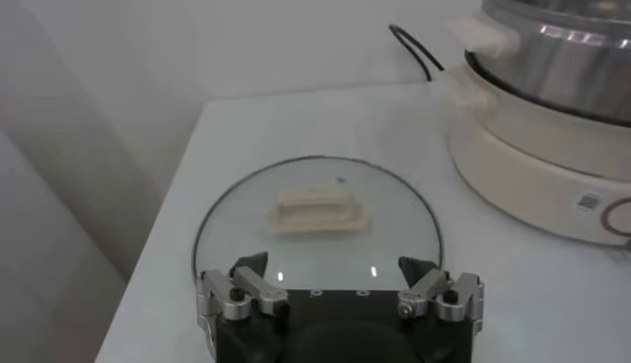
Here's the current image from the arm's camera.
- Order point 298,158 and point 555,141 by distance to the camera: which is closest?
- Point 555,141 is in front.
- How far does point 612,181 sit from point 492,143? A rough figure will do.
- I'd say 11cm.
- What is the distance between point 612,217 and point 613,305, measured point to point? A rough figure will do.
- I get 8cm.
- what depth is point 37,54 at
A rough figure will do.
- 55cm, roughly.
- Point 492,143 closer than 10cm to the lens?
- No
